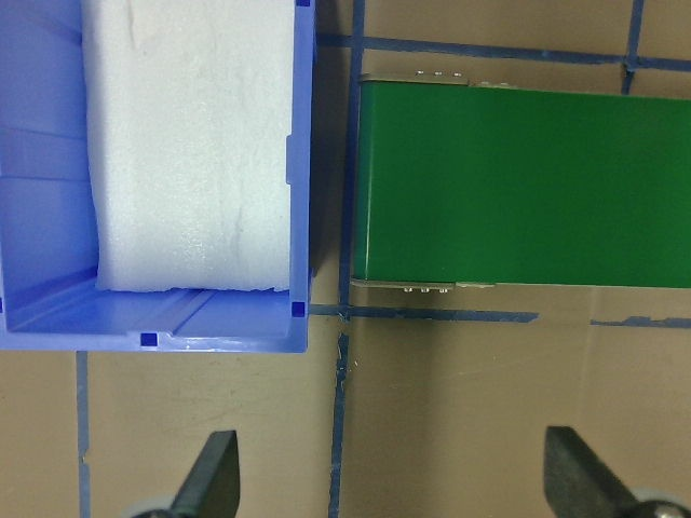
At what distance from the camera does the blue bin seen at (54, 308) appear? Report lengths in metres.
0.366
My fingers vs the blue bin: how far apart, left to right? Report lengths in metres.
0.229 left
